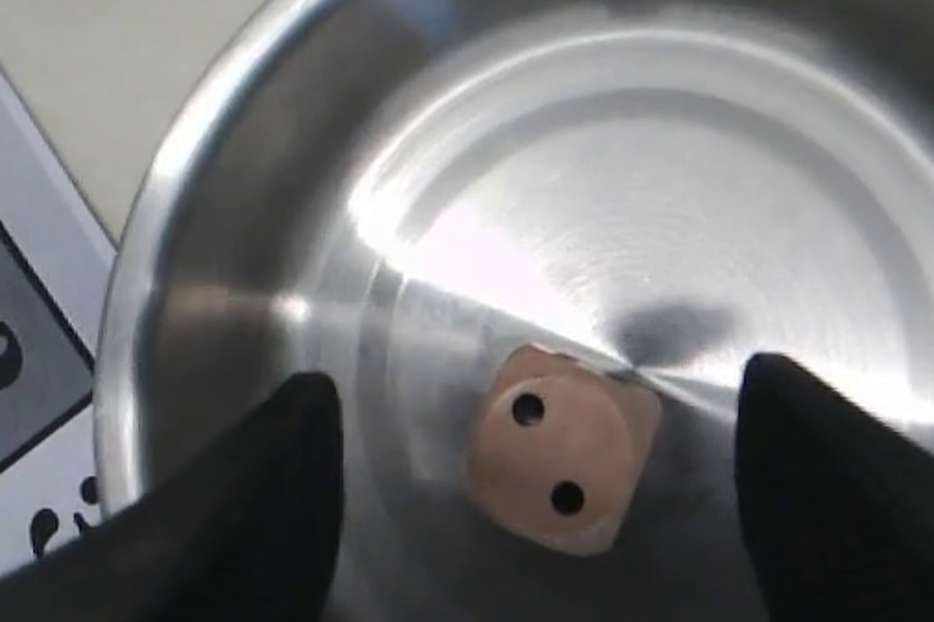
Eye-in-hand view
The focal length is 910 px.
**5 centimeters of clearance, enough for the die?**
Yes.

